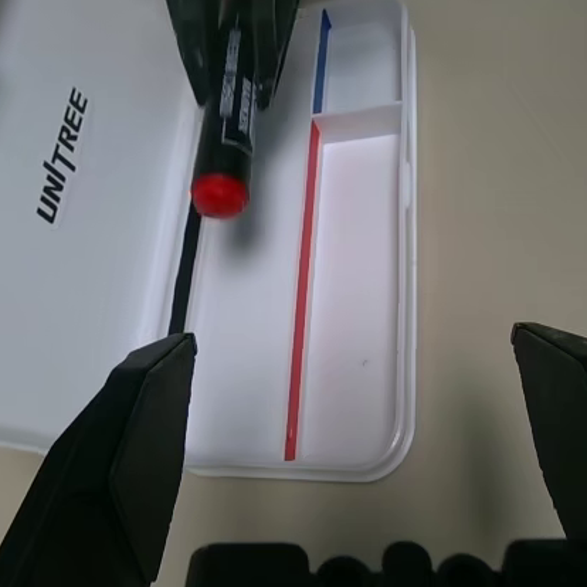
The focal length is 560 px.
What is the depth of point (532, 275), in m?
0.189
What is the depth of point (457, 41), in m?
0.235
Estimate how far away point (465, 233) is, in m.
0.201
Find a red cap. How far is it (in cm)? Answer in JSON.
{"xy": [217, 194], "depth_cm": 18.0}
